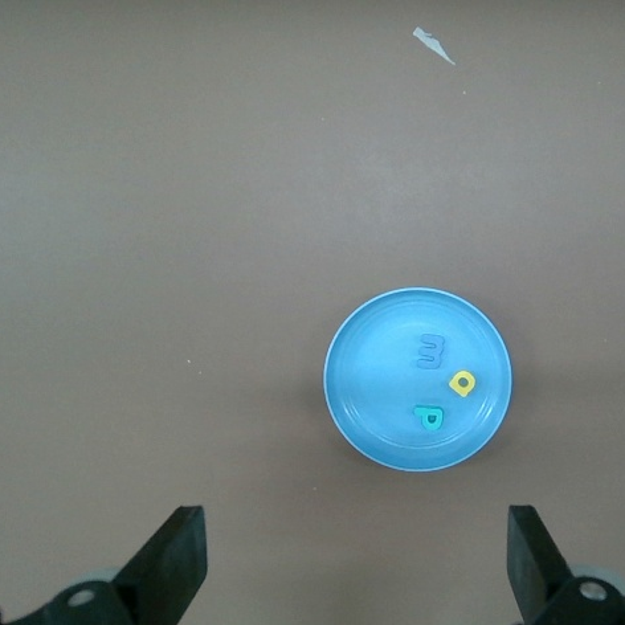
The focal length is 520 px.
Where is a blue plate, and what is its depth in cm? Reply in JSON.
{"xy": [417, 363], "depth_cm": 55.7}
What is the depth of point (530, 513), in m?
0.143
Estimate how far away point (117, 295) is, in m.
0.572
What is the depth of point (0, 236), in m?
0.571
